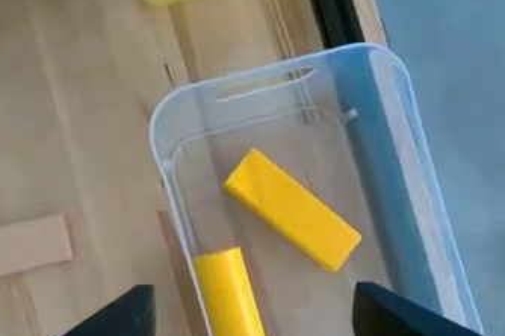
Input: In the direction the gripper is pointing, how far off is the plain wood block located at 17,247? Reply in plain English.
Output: The fingertips would come level with the plain wood block located at 17,247 after a forward move of 17.5 centimeters.
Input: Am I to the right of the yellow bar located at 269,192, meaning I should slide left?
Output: No.
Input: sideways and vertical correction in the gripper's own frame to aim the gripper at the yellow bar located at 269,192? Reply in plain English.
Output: In the gripper's own frame, pointing the fingers straight at the yellow bar located at 269,192 calls for a shift of 2.5 centimeters right and 3.7 centimeters down.
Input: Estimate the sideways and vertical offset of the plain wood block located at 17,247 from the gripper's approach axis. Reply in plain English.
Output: The alignment correction needed for the plain wood block located at 17,247 in the tool frame is 12.9 centimeters left and 6.5 centimeters down.
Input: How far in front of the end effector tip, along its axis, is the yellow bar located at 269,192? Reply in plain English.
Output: Moving straight along its axis, the tool tip reaches the level of the yellow bar located at 269,192 after 19.7 centimeters.
